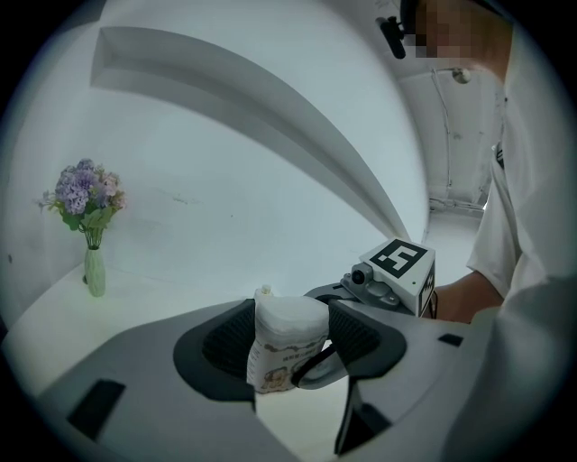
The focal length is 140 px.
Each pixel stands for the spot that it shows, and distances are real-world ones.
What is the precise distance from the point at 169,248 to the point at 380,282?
20.84 inches

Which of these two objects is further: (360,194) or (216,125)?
(360,194)

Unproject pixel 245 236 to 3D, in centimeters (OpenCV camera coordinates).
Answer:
(-16.5, 1.8, 48.6)

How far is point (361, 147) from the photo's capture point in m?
0.521

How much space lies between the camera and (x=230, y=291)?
18.84 inches

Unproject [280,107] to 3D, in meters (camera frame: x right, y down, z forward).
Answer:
(-0.035, -0.455, 0.396)

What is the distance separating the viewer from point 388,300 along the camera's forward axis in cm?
11.4

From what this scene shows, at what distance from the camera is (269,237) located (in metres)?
0.540

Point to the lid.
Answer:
(286, 318)

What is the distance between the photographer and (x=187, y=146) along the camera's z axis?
1.049ft

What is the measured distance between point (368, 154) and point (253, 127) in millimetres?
536

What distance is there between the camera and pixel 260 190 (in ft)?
1.590

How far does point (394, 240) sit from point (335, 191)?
0.611 meters

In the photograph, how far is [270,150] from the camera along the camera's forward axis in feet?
1.546

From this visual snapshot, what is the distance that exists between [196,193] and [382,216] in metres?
1.386

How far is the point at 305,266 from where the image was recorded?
26.92 inches

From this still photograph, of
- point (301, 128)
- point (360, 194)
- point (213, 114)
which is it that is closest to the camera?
point (213, 114)

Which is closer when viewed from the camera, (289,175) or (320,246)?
(289,175)
